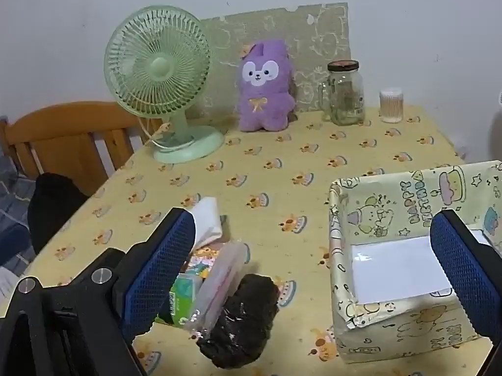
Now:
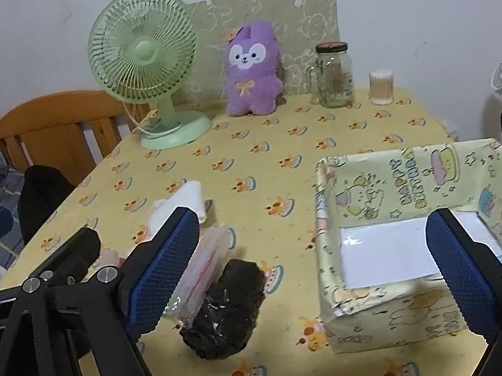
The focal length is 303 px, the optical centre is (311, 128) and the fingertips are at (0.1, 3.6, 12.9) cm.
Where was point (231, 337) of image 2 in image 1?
[246, 347]
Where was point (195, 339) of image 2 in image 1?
[211, 349]
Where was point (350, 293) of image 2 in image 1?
[362, 308]
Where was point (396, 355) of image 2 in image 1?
[402, 366]
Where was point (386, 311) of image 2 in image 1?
[394, 324]
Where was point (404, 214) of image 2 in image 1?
[413, 232]
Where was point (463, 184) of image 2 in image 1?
[469, 204]
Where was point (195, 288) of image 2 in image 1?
[214, 301]
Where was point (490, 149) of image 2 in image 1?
[496, 171]
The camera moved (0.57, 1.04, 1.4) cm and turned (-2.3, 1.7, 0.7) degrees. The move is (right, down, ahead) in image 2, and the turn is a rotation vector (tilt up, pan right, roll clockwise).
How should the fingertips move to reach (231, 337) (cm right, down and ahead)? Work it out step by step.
Match in image 1: (246, 347)
Lens distortion: too large to triangulate
Depth by eye ≈ 19.3 cm
Right of the camera ≈ -6.4 cm
Down from the camera ≈ 16.6 cm
From the fingertips = (right, down, depth) − fingertips = (-6.4, 16.6, 19.3) − (0.1, 3.6, 12.9) = (-6.5, 13.0, 6.4) cm
Would closing now pinch that exact spot? no
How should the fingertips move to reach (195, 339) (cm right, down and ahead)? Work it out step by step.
Match in image 1: (211, 349)
Lens distortion: too large to triangulate
Depth by eye ≈ 18.5 cm
Right of the camera ≈ -9.3 cm
Down from the camera ≈ 16.9 cm
From the fingertips = (right, down, depth) − fingertips = (-9.3, 16.9, 18.5) − (0.1, 3.6, 12.9) = (-9.4, 13.3, 5.6) cm
Would closing now pinch that exact spot? no
